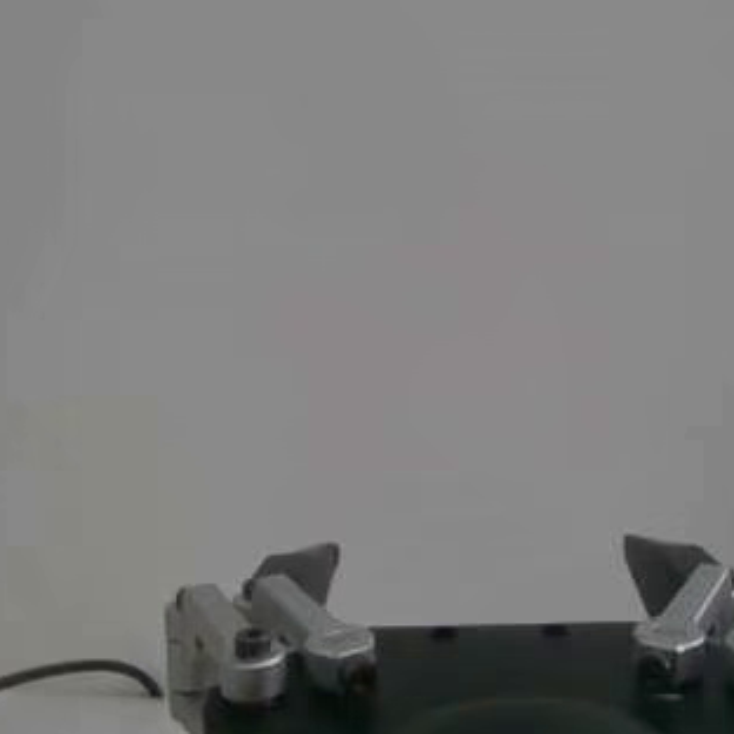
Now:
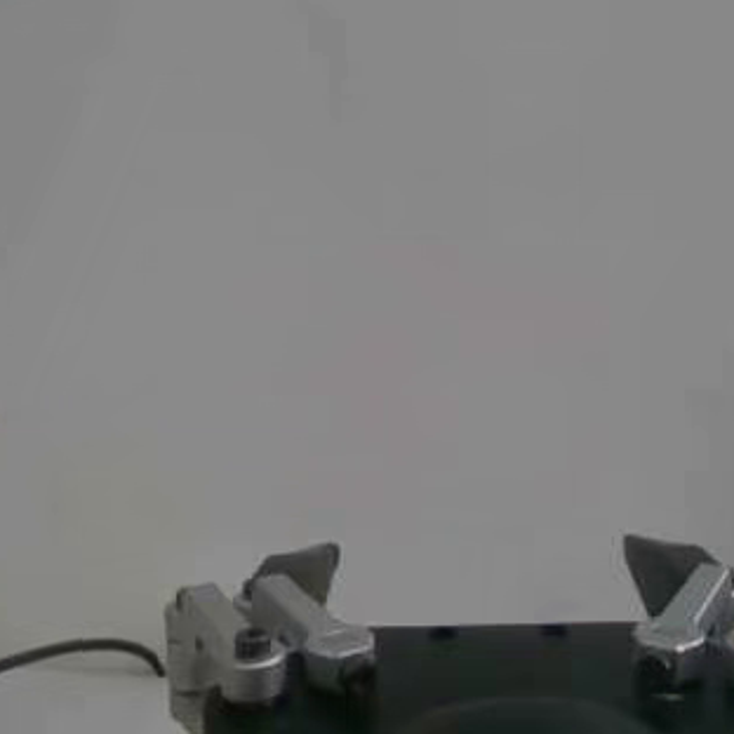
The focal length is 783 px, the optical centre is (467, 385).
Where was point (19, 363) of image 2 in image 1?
[22, 383]
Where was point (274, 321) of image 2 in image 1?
[273, 343]
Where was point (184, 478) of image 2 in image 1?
[182, 498]
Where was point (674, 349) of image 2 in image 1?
[667, 374]
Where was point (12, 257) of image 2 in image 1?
[18, 279]
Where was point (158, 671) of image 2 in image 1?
[152, 690]
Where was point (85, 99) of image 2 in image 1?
[94, 127]
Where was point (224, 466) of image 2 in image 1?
[222, 487]
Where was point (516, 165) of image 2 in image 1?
[512, 193]
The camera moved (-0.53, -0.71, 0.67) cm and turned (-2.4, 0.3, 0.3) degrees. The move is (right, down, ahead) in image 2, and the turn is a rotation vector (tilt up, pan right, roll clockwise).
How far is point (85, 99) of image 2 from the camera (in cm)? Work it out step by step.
Same point in image 1: (94, 127)
Lens distortion: small
With the camera's turn undone = (94, 127) rotated by (2.4, -0.3, -0.3) degrees = (82, 91)
Shift in y = 91 - 99 = -8 px, too small to triangulate
Depth ≈ 51.9 cm
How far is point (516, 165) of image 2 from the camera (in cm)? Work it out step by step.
Same point in image 1: (512, 193)
Lens distortion: small
With the camera's turn undone = (512, 193) rotated by (2.4, -0.3, -0.3) degrees = (507, 158)
Shift in x = 507 - 516 = -9 px, too small to triangulate
Depth ≈ 55.2 cm
